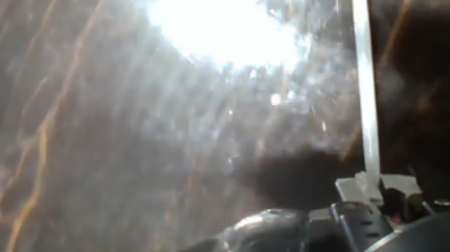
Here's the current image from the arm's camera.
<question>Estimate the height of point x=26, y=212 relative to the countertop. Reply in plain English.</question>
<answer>Measured up from the countertop, point x=26, y=212 is at 0.0 cm.</answer>
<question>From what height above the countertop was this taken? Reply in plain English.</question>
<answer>The camera is 26.0 cm above the countertop.</answer>
